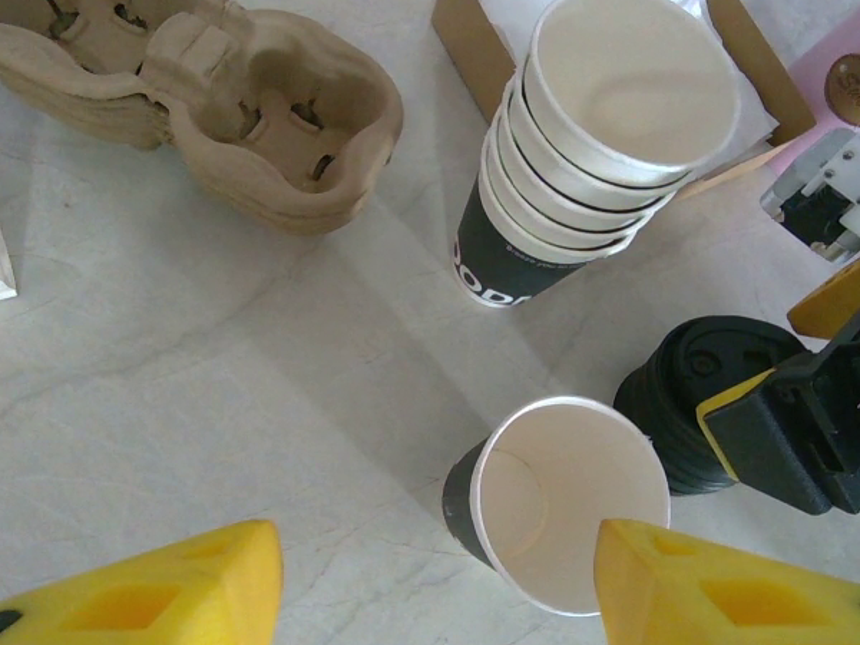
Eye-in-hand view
<question>Is the cup at <564, 495> right of the gripper or left of it?
A. right
B. left</question>
<answer>A</answer>
<question>if the hand moves 100 mm straight ahead, does it still fall short of the cup at <564, 495>
A. Yes
B. No</question>
<answer>A</answer>
